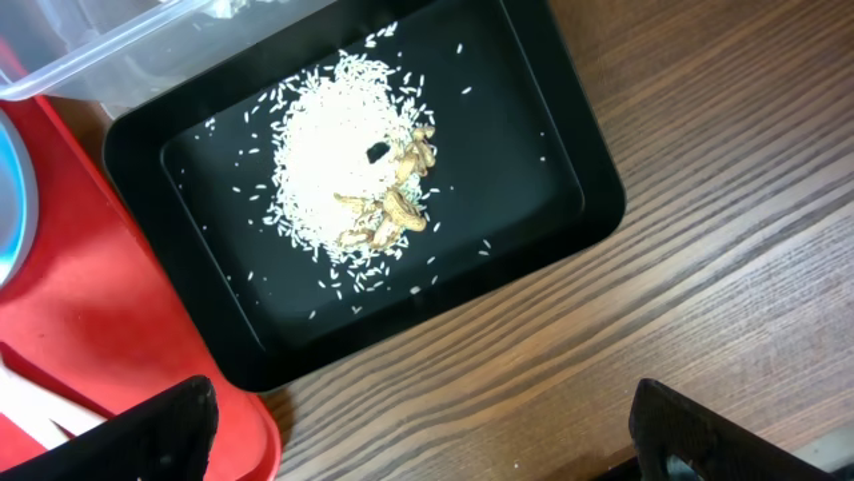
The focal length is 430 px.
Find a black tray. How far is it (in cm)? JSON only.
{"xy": [526, 202], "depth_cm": 28.9}
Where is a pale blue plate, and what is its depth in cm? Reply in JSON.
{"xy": [19, 194], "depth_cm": 28.1}
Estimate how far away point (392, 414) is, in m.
0.315
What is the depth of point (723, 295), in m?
0.299
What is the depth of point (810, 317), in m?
0.301
